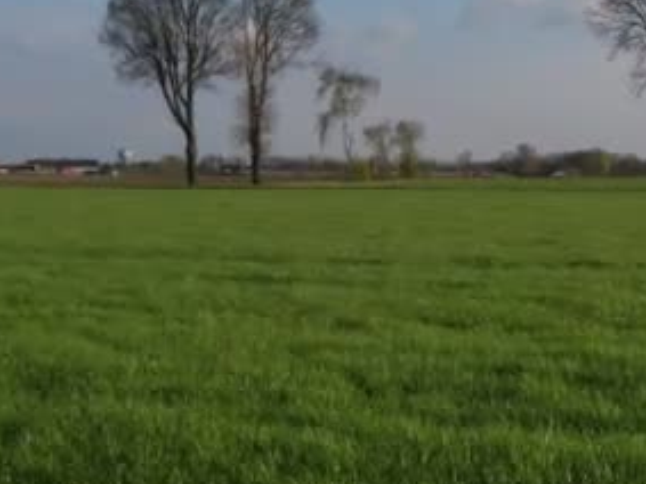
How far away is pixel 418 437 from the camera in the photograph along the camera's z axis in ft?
20.1

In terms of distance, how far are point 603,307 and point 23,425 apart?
755 cm

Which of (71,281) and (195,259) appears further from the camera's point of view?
(195,259)

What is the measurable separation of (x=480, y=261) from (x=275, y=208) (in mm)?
26807

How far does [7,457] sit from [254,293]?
28.3 feet

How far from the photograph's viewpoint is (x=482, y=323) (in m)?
11.5

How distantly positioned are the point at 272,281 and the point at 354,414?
381 inches

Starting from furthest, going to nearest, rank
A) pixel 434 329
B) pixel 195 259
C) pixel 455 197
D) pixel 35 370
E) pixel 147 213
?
1. pixel 455 197
2. pixel 147 213
3. pixel 195 259
4. pixel 434 329
5. pixel 35 370

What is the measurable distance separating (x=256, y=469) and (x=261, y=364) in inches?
125

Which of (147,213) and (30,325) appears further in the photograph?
(147,213)

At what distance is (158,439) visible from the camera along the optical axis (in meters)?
6.35

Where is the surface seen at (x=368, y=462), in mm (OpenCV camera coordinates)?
(243, 1166, 5780)

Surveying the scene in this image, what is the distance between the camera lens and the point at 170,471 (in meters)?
5.78

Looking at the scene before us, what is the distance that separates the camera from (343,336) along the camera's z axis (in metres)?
10.5

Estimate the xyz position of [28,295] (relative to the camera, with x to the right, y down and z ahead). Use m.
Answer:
(-3.83, 0.71, 14.91)

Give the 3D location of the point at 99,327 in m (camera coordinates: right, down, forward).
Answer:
(-2.25, 0.87, 11.46)

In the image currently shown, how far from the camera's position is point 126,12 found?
267 ft

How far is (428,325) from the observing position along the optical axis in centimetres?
1138

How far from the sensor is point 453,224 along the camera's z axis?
3255cm

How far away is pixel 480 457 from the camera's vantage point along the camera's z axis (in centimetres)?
572

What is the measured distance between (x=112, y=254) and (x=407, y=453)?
1741 cm

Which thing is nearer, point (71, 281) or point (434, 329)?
point (434, 329)

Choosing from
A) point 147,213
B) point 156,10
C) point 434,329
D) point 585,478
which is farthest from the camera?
point 156,10
